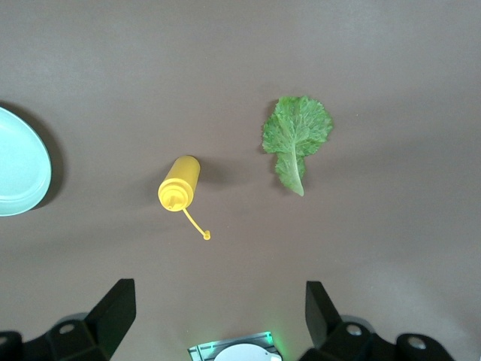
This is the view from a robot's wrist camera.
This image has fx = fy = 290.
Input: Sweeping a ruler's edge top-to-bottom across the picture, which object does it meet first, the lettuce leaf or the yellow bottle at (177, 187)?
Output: The lettuce leaf
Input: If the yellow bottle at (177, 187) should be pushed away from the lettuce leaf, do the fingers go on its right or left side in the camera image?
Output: Right
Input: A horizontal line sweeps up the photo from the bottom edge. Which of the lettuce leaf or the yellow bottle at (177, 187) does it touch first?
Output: The yellow bottle
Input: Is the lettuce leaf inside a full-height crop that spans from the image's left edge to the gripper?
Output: No
